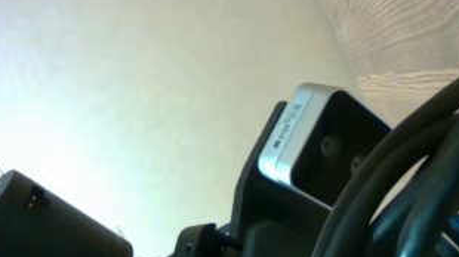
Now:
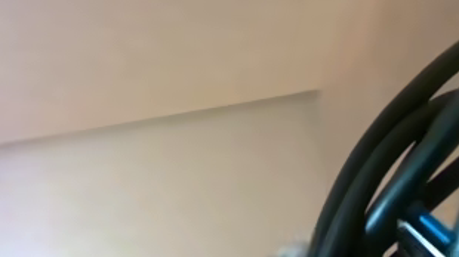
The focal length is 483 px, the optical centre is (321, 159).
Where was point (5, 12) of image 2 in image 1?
out of view
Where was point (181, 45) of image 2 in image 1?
out of view
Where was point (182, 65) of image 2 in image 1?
out of view
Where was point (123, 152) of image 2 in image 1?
out of view
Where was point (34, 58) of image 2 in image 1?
out of view
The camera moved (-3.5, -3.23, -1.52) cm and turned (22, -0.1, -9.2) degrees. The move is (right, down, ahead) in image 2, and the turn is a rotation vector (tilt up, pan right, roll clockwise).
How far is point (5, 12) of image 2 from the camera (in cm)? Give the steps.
Same point in image 1: out of view, so can't triangulate
Depth by eye ≈ 45.8 cm
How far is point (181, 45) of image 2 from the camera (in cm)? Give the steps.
Same point in image 1: out of view, so can't triangulate
Depth by eye ≈ 60.6 cm
